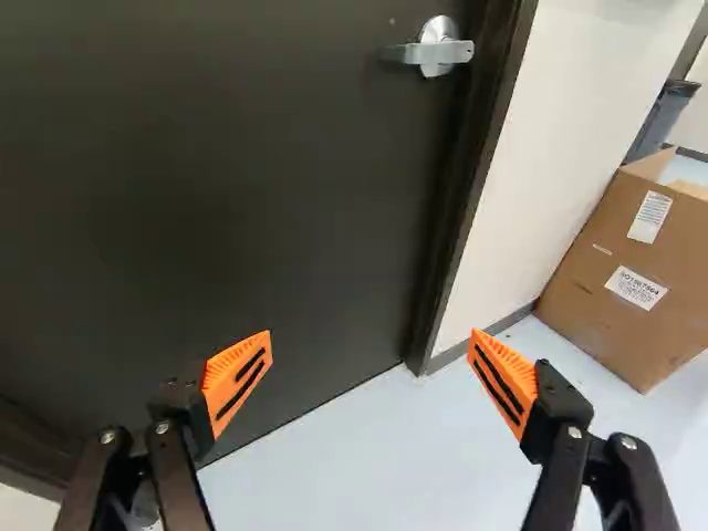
pixel (292, 513) minus the lever handle located at (433, 50) depth: 34.0 cm
pixel (166, 47) or pixel (347, 282) farther away: Pixel (347, 282)
pixel (526, 128) z distance from camera: 54.0 cm
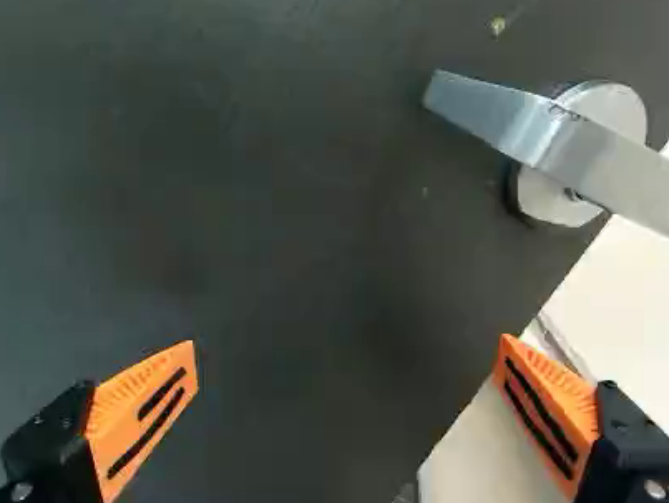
pixel (467, 467) minus pixel (88, 449) depth: 99.0 cm
pixel (528, 377) z distance from camera: 15.1 cm
